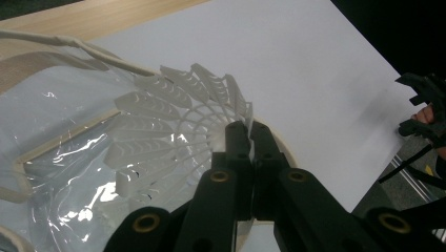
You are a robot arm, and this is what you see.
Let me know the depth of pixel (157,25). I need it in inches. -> 16.5 inches
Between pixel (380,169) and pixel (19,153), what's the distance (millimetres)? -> 604 millimetres
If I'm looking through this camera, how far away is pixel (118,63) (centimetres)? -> 16.9 centimetres
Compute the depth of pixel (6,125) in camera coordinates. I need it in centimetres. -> 29.6 centimetres
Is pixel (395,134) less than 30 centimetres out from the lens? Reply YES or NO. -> NO
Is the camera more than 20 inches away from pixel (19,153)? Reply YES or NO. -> NO
